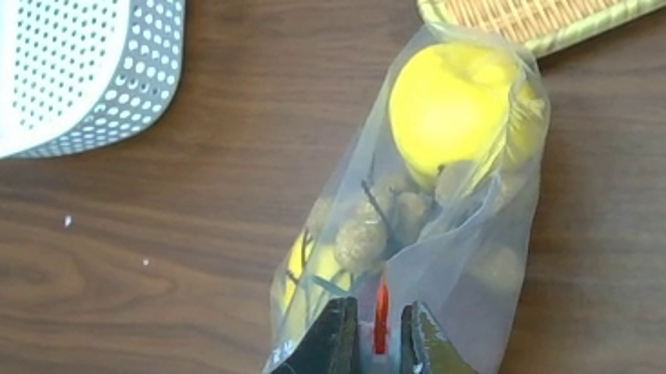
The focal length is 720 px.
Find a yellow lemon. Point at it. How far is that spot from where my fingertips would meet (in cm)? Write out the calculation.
Where the fingertips would meet: at (379, 315), depth ≈ 14.9 cm
Yellow lemon: at (454, 100), depth ≈ 33.0 cm
Ahead = object depth - fingertip depth = 33.0 - 14.9 = 18.1 cm
Right of the fingertips ≈ 3.3 cm
Down from the fingertips ≈ -7.7 cm
Distance = √(ahead² + right² + down²) = √(18.1² + 3.3² + (-7.7)²) = 19.9 cm
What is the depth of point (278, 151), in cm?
48.0
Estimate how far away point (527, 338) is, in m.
0.394
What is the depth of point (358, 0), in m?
0.472
